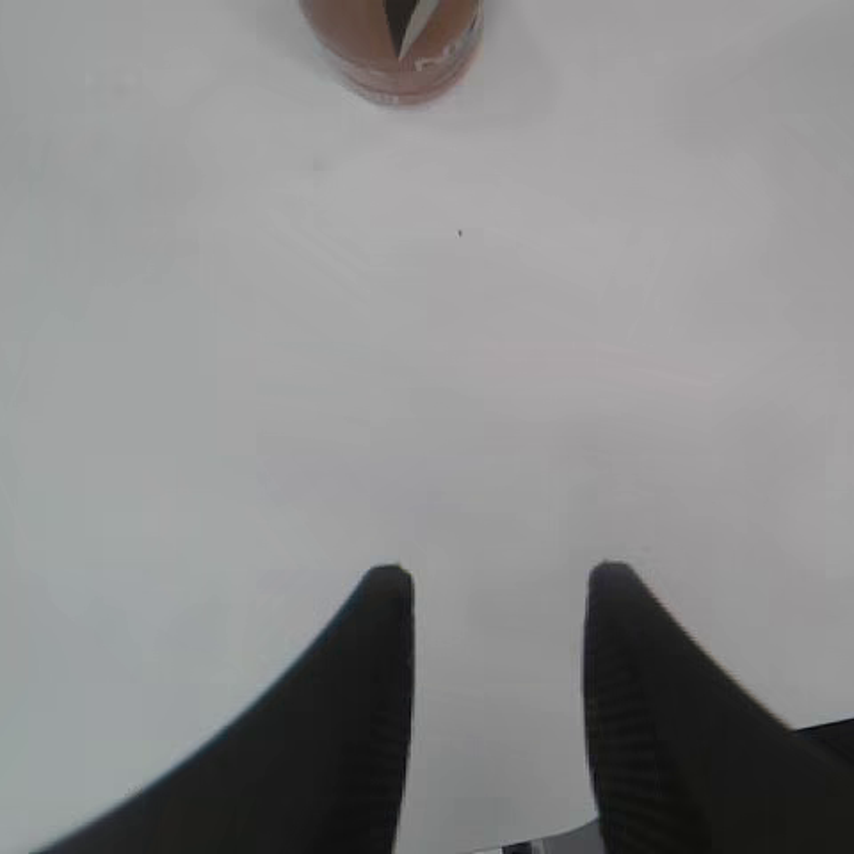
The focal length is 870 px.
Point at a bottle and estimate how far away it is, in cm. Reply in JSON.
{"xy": [399, 52], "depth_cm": 25.6}
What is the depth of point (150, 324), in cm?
34.2
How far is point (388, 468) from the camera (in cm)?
35.2
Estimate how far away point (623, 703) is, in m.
0.09
